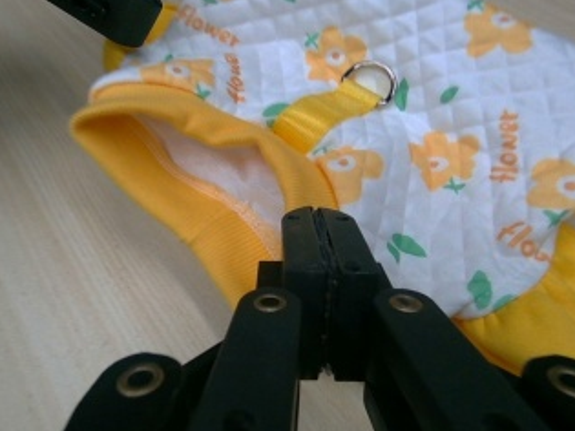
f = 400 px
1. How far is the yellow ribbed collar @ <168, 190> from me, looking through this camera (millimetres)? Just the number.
149
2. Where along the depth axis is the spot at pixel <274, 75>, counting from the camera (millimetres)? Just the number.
184
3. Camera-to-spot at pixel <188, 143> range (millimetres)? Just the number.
151
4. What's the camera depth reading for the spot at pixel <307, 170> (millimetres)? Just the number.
130
